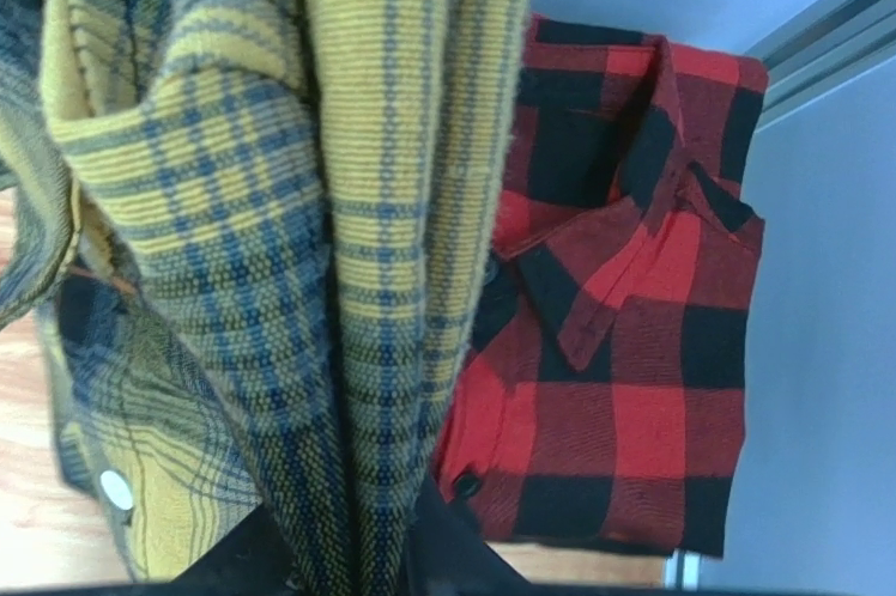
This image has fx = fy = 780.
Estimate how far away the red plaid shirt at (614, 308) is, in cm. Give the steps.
True size ≈ 20.6 cm
Edges: (571, 545), (665, 40)
Apparent size = √((665 − 571)² + (545 − 40)²) = 514 px
Distance from the camera = focal length × true size ÷ apparent size = 780 × 20.6 ÷ 514 = 31.3 cm
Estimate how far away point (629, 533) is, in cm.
32.5
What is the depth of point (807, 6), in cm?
36.5
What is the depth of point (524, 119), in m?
0.313
